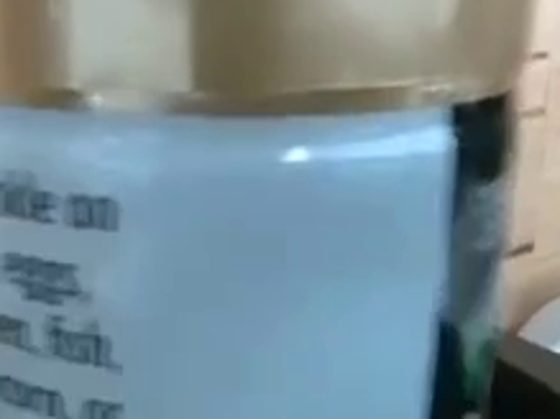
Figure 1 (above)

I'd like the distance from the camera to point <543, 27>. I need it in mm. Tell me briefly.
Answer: Around 159 millimetres.
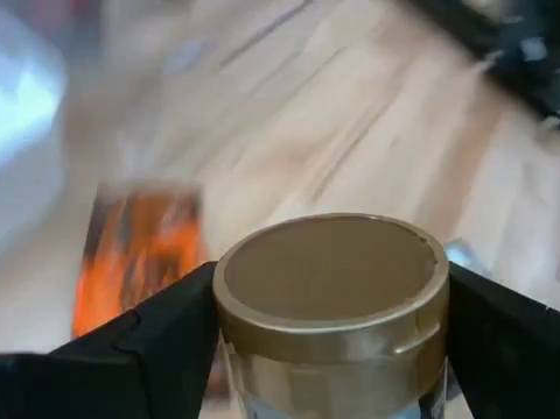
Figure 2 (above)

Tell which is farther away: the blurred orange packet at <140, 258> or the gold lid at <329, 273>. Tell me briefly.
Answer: Farther: the blurred orange packet
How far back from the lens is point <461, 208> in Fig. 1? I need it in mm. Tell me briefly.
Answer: Close to 66 millimetres.
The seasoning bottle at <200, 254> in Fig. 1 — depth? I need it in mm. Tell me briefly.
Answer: 59 millimetres.
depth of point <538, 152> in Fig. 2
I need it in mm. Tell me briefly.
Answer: About 408 millimetres from the camera.
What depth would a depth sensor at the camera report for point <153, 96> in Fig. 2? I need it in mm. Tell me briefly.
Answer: Point <153, 96> in Fig. 2 sits about 267 millimetres away.
